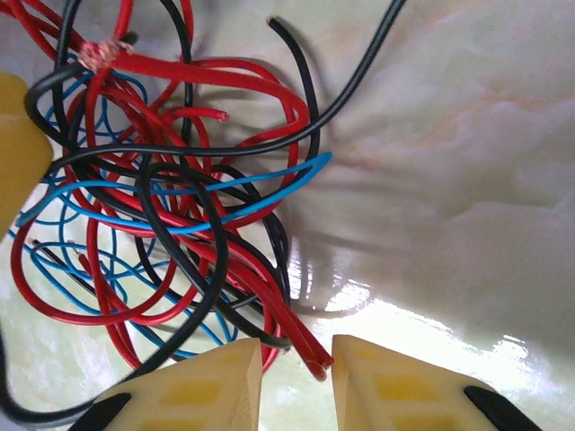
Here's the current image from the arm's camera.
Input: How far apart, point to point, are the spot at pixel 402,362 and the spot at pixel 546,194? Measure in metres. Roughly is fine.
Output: ~0.06 metres
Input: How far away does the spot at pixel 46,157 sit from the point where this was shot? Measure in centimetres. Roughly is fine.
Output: ~11 centimetres
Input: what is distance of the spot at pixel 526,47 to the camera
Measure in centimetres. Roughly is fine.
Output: ~9 centimetres
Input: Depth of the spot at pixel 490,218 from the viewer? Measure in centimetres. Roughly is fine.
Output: ~10 centimetres
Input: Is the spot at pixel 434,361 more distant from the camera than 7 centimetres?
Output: Yes
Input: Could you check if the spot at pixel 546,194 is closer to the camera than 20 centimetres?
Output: Yes
